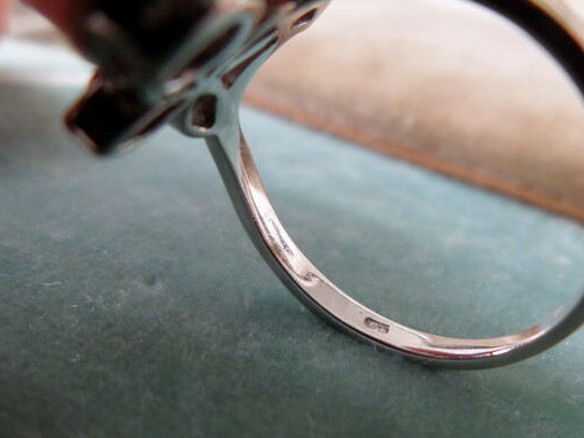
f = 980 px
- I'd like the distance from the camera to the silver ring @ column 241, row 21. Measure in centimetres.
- 4.3cm.
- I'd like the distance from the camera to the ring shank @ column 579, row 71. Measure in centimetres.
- 4.6cm.
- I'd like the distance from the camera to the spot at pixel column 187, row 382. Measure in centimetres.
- 5.1cm.
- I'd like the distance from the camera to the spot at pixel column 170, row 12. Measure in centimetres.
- 4.1cm.
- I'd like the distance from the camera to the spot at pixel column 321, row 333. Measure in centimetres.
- 5.7cm.
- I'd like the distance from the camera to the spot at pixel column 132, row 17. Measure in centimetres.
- 4.1cm.
